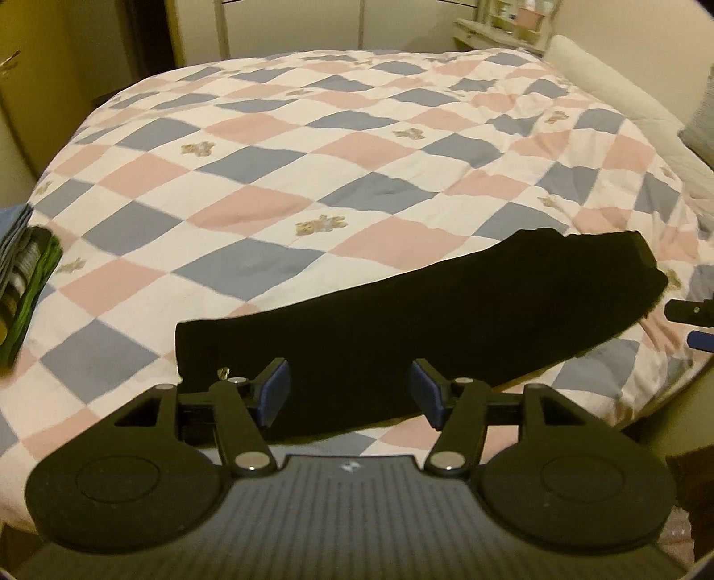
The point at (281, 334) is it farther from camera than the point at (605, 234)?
No
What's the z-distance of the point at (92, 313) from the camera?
About 387 millimetres.
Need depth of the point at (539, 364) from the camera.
Approximately 380 millimetres.
